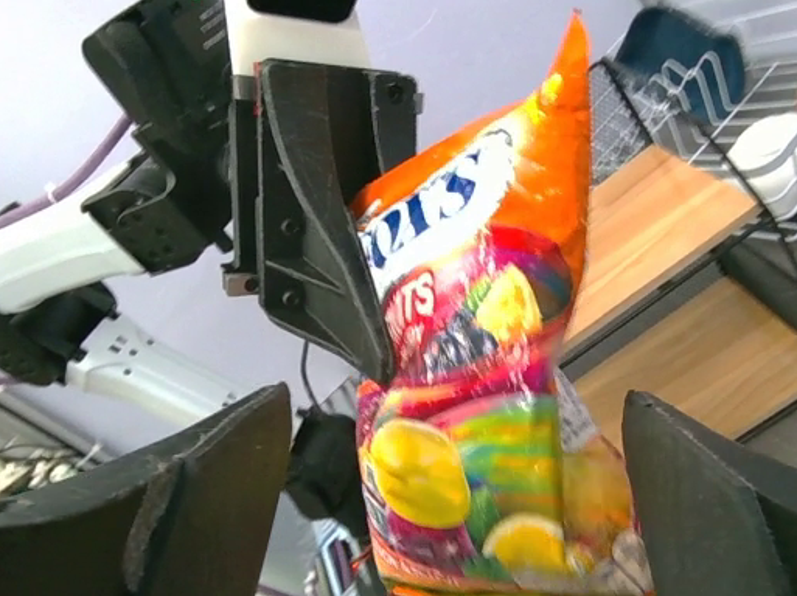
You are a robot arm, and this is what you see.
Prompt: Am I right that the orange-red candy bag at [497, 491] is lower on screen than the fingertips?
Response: Yes.

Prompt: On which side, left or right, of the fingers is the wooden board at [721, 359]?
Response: Hmm, right.

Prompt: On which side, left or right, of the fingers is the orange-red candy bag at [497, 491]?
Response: Hmm, right.

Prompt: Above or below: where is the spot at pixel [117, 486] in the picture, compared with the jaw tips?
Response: The spot at pixel [117, 486] appears below the jaw tips in the picture.

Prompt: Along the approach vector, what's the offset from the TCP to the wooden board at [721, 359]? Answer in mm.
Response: 214mm forward.

